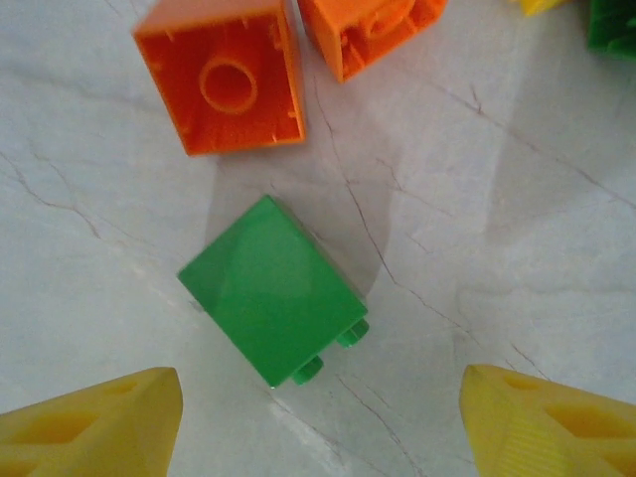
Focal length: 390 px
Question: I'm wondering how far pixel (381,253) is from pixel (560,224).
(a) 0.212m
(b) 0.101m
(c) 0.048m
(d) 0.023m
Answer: (c)

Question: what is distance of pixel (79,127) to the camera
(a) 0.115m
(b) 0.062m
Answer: (a)

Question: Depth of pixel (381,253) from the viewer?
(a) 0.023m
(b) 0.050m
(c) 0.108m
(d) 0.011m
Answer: (c)

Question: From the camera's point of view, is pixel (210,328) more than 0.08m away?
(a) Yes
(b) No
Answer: (a)

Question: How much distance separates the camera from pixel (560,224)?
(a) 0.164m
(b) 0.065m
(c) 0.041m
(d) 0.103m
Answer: (d)

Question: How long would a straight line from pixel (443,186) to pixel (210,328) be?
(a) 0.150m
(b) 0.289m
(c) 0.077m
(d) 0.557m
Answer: (c)

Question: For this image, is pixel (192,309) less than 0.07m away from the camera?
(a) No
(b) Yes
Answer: (a)

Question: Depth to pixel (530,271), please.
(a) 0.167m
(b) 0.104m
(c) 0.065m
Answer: (b)

